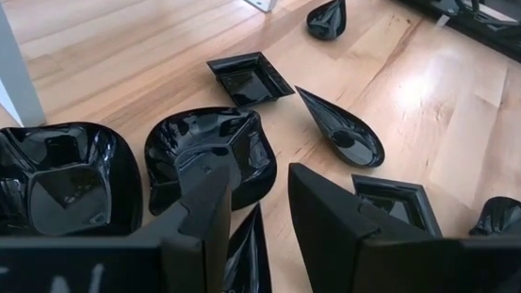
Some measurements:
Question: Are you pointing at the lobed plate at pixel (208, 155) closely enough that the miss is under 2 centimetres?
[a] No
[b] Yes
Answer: a

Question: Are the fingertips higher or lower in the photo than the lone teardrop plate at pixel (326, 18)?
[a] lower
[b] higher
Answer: a

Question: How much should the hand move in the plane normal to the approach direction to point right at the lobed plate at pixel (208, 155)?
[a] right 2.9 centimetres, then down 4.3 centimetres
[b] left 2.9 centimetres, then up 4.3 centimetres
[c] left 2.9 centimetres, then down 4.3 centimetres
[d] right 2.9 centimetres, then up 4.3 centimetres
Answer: c

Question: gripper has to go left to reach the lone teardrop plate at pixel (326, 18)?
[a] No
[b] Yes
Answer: a

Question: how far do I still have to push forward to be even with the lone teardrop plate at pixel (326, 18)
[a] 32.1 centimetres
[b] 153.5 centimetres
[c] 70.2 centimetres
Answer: a

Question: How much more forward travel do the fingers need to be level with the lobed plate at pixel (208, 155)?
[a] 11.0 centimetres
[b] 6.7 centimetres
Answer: a

